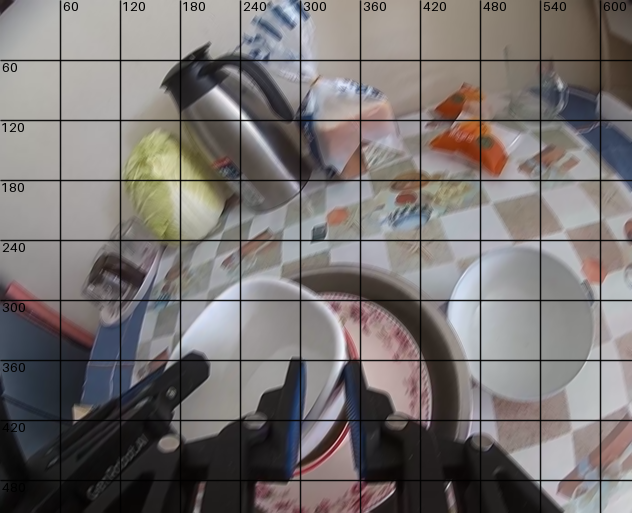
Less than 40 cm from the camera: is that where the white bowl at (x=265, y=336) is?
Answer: yep
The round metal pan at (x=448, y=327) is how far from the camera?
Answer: around 16.4 cm
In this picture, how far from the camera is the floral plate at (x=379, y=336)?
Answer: around 20.1 cm
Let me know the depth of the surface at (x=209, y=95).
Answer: around 31.4 cm
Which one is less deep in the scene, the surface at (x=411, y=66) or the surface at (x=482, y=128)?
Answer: the surface at (x=482, y=128)
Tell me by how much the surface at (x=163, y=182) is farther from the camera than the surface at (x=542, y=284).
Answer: around 20.7 cm
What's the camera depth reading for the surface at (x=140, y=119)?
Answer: around 43.0 cm
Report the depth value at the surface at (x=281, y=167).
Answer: around 40.8 cm
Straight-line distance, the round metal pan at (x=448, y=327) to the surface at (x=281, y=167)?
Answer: around 33.2 cm
